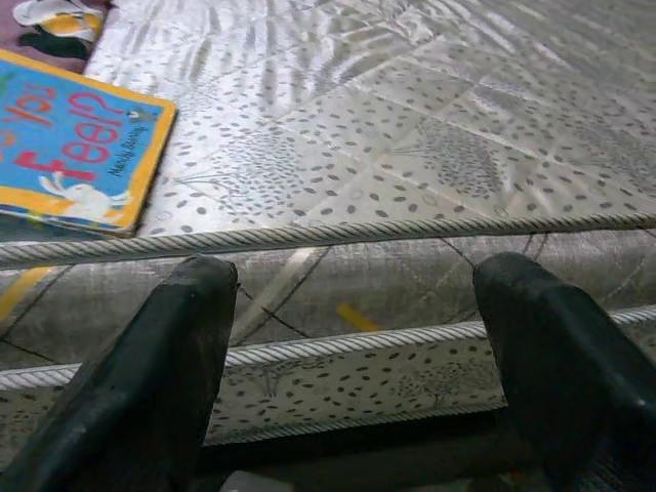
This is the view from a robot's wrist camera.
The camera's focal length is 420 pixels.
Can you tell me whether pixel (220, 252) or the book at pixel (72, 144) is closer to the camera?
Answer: Pixel (220, 252)
